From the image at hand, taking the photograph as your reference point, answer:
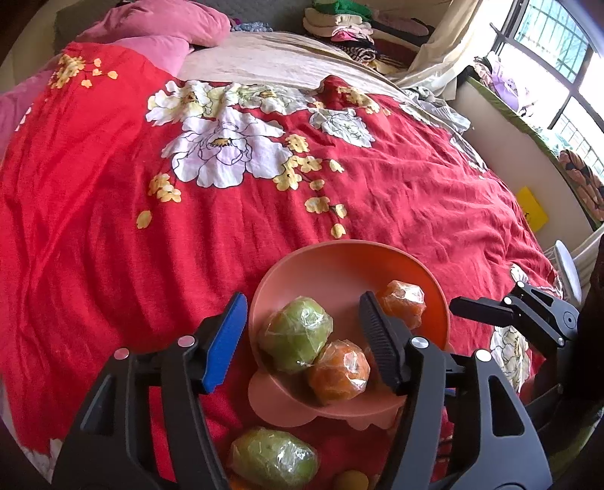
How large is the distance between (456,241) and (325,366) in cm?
21.3

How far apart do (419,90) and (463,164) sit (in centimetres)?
131.0

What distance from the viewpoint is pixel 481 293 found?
197 millimetres

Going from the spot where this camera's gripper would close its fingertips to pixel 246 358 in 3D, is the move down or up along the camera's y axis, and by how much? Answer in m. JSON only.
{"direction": "down", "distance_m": 0.043}

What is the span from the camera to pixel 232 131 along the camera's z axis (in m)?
0.256

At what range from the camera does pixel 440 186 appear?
281 millimetres

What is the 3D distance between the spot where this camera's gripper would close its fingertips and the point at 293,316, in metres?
0.012

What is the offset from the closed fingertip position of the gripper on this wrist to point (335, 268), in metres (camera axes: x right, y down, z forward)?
(0.027, -0.013, 0.052)

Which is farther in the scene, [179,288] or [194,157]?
[194,157]

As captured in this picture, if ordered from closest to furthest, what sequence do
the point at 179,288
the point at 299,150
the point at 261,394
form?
the point at 261,394 → the point at 179,288 → the point at 299,150

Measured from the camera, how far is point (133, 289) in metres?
0.133

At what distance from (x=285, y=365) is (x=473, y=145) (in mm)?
1869

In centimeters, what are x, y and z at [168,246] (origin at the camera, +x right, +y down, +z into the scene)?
(-10.1, 0.4, 15.6)

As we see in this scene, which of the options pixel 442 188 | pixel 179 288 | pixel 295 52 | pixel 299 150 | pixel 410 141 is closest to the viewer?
pixel 179 288

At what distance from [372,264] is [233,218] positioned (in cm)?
12.2

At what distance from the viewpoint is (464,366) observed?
0.062m

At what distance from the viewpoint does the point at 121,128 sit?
205 mm

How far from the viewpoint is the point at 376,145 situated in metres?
0.323

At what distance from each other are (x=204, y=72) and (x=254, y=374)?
62.0 centimetres

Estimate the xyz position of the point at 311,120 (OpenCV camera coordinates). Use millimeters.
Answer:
(14, -177, 306)

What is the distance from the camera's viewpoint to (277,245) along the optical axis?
19.0 centimetres

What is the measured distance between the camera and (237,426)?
0.112 meters

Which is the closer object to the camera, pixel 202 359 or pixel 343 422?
pixel 202 359

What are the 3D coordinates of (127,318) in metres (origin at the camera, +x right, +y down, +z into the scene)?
(-0.125, 0.056, 0.125)

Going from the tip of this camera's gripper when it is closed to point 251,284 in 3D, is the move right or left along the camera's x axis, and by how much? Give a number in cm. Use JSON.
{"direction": "left", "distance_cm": 3.7}

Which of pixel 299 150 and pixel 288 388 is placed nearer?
pixel 288 388

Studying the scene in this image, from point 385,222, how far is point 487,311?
13.5 cm
